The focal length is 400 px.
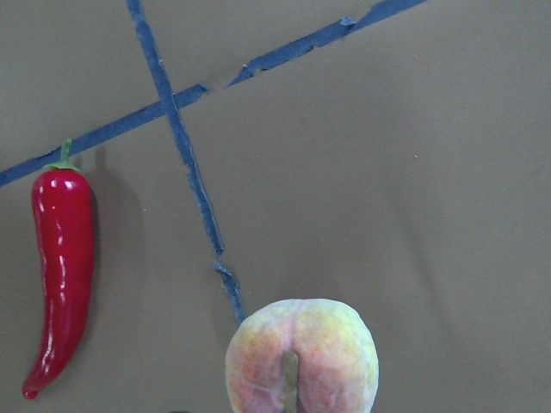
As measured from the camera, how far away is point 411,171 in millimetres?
235

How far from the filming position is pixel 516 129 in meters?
0.223

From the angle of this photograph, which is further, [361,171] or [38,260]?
[38,260]

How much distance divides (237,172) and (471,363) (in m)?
0.182

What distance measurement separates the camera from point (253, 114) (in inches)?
9.95

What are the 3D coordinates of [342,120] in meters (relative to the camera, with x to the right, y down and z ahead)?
(0.040, -0.052, 0.242)

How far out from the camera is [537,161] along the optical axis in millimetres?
222

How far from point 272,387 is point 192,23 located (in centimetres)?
22.2

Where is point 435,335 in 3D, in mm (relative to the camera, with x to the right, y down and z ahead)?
(94, 78, 237)

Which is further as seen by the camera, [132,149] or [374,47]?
[132,149]

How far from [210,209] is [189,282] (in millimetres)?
51

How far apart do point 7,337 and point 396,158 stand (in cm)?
30.8

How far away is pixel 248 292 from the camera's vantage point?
0.258 meters

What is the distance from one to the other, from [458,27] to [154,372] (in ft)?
0.955

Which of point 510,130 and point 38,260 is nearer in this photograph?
point 510,130

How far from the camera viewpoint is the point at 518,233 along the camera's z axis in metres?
0.225

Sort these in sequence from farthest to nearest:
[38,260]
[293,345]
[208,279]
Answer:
[38,260], [208,279], [293,345]

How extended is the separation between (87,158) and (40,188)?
38mm

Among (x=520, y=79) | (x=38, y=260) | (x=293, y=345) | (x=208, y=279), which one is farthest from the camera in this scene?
(x=38, y=260)

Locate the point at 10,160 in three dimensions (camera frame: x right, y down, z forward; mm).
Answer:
(-195, -33, 291)

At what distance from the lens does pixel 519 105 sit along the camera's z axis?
0.729 ft

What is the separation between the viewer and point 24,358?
295 mm

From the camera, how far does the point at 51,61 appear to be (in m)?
0.281
